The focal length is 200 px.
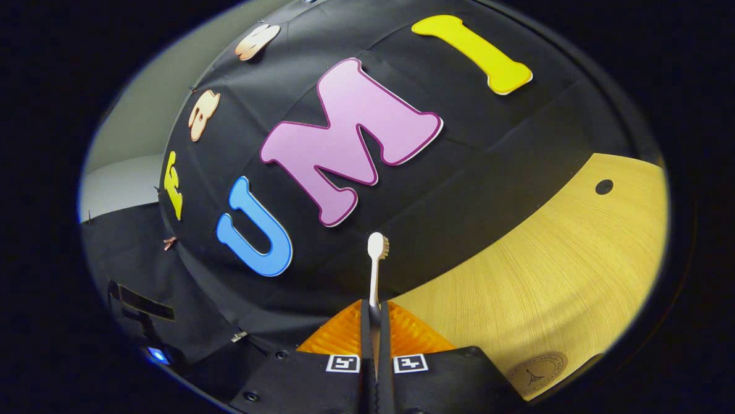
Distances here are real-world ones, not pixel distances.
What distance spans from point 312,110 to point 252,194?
31.3 centimetres

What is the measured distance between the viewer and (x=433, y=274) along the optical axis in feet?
1.594

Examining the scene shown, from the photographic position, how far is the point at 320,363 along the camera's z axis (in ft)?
0.181

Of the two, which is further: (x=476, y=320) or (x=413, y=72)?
(x=413, y=72)

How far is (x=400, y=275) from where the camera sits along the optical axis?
0.506 metres

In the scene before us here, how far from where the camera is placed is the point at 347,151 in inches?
16.46

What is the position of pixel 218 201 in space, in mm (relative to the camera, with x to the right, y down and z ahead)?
(-513, -28, 542)

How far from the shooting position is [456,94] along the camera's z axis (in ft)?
1.051

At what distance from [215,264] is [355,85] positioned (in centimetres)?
92.8

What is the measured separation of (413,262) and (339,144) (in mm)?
369

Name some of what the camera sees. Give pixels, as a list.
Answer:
- coaster (537,374)
- white toothbrush (375,266)

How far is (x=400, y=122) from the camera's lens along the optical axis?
14.72 inches

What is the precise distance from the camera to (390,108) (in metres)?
0.366

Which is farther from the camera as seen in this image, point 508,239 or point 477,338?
point 508,239

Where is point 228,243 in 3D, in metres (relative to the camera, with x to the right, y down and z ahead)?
(-0.517, 0.147, 0.591)

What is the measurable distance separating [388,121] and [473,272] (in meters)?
0.427

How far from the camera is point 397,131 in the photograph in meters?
0.383

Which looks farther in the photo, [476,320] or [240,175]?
[240,175]
